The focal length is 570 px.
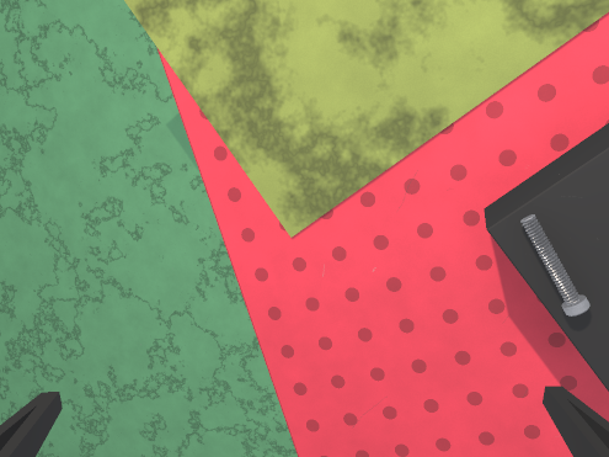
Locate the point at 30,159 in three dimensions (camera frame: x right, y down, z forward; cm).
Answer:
(-73.9, -18.5, 154.1)

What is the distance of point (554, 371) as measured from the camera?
1.235ft

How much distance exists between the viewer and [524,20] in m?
0.342

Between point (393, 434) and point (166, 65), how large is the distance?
1.039ft

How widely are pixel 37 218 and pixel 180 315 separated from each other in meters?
0.486

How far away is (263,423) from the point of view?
1492 mm

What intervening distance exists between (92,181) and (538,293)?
1.389 metres

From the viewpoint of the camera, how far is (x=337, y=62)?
0.378 meters

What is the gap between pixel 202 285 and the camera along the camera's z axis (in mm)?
1466

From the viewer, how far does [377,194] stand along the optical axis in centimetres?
38.8

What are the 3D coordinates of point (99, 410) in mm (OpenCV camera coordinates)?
(-599, 531, 1639)

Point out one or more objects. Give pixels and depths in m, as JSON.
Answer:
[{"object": "bolt", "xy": [555, 269], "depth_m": 0.285}]

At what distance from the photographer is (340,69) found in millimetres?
378

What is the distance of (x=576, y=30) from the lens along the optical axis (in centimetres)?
33.6
